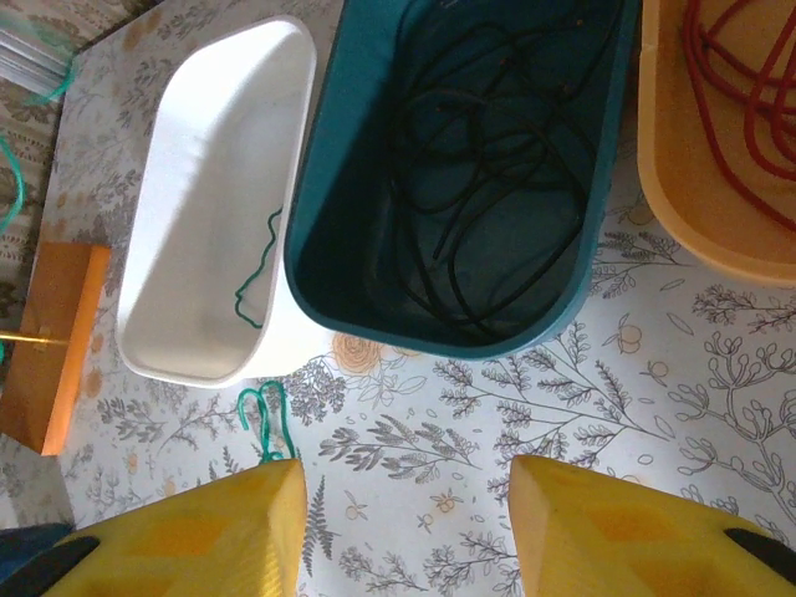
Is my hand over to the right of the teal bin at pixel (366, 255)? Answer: Yep.
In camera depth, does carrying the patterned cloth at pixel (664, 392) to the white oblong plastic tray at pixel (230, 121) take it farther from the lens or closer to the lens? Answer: farther
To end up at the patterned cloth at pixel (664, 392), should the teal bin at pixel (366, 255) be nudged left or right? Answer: right
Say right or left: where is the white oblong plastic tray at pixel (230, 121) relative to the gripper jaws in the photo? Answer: left
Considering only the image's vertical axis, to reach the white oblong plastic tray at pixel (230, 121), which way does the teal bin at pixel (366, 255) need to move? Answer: up
